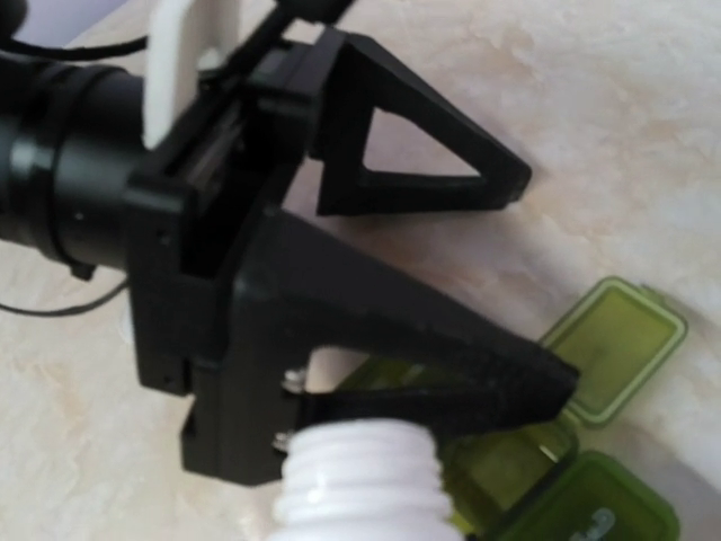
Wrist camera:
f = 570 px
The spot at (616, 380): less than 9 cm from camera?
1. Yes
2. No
2
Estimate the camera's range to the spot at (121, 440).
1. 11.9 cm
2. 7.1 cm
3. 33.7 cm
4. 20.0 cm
4
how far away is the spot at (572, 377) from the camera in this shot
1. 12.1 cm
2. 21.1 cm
1
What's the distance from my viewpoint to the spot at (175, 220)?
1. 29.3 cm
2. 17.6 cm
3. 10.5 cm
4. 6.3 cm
3
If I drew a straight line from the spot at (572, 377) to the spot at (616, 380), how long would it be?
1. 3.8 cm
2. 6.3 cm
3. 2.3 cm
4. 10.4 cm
3
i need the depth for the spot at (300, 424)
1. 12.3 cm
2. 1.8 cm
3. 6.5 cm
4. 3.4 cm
1
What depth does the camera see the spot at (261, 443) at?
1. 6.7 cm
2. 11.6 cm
2
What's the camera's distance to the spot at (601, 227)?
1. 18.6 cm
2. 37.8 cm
1
